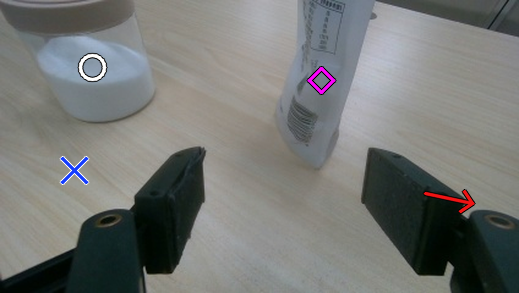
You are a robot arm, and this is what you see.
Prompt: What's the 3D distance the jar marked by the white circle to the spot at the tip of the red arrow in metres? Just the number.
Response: 0.284

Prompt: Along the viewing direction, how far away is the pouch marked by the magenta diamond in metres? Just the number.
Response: 0.157

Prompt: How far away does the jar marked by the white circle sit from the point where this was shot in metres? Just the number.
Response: 0.188

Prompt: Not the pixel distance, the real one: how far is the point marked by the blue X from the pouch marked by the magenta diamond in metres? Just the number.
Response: 0.180

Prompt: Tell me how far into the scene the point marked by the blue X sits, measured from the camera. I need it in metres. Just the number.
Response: 0.188

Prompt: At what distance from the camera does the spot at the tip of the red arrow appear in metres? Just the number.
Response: 0.184

